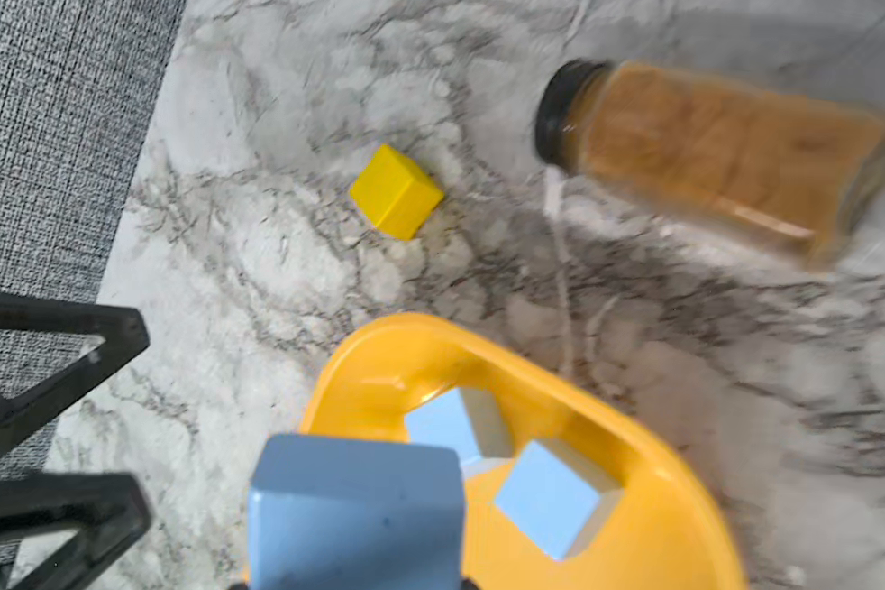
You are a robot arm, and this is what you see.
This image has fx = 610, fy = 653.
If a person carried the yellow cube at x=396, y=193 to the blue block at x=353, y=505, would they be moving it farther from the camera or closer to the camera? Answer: closer
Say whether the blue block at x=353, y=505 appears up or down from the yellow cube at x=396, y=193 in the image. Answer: down
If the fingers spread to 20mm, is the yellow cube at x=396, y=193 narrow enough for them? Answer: nope
